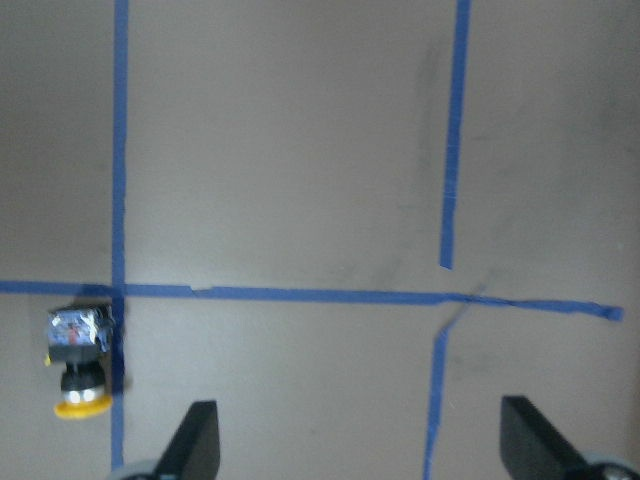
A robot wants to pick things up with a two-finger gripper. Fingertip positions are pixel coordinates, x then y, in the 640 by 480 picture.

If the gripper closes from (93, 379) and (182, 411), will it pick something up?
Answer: No

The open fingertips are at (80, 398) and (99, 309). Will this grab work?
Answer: No

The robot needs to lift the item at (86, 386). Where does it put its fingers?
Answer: [[40, 350], [141, 349]]

